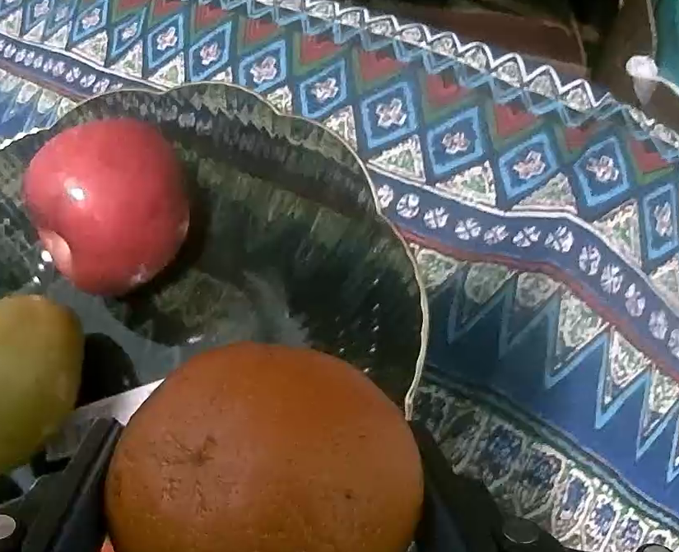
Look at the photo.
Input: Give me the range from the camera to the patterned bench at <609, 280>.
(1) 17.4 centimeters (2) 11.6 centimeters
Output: 1
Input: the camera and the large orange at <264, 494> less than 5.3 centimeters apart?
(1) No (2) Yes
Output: 1
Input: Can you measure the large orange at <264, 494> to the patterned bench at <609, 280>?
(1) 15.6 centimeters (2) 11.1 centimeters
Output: 1
